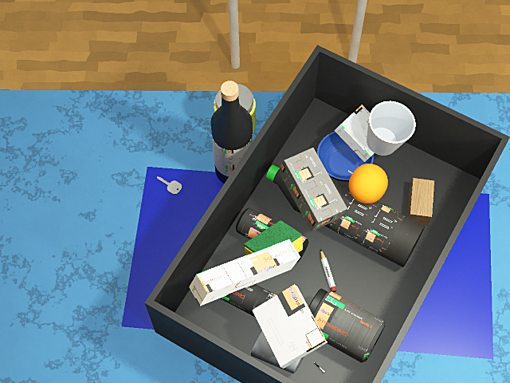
The real-world distance between the box at (356,132) and the bottle at (229,132) is approximately twenty-eight centimetres.
Straight-line distance, the jar at (346,325) to the pencil at (327,272): fifteen centimetres.
The vector from point (88,305) to point (488,75) has a length of one hundred seventy-four centimetres.
The scene depth at the box at (356,132) is one hundred seventy-one centimetres.
From the viewpoint of this photo, the bottle at (229,132) is one hundred fifty-eight centimetres away.
The jar at (346,325) is at a depth of one hundred fifty-four centimetres.
Point (455,52) sits deeper in the scene than point (88,305), by one hundred twenty-seven centimetres.
In this image, the depth of point (335,88) is roughly one hundred seventy-seven centimetres.
